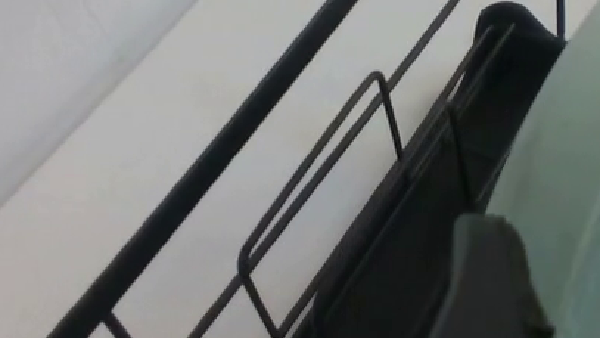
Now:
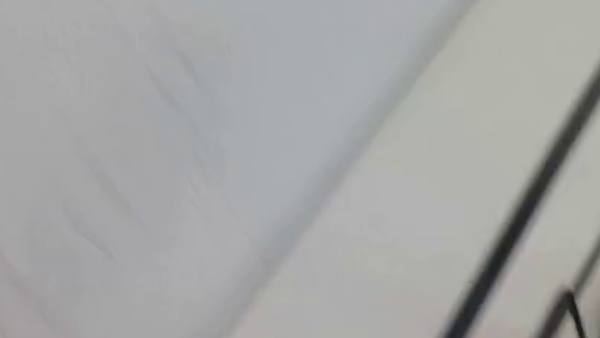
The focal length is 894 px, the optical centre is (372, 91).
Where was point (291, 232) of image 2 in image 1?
[163, 65]
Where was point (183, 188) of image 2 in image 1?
[45, 12]
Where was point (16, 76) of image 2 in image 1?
out of view
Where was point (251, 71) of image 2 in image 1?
out of view
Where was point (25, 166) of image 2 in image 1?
out of view
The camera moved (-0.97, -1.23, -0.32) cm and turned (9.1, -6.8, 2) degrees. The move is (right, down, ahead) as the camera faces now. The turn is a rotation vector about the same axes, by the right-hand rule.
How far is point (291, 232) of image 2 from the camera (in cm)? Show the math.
Match in image 1: (163, 65)
Lens distortion: small
With the camera's turn undone = (163, 65) rotated by (-9.1, 6.8, -2) degrees = (273, 212)
Disparity in y = 212 - 232 = -20 px
Pixels from centre = 212 - 91 = 121 px
Depth = (focal length * move down - pixels from centre * move ahead) / disparity = (894 * (-1.23) - 121 * (-0.32)) / (-20) = (-1099.62 - (-38.72)) / (-20) = -1060.9 / (-20) = 53.0 cm
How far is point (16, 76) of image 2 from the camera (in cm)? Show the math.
Match in image 1: out of view, so can't triangulate
Depth by eye ~ 38.3 cm
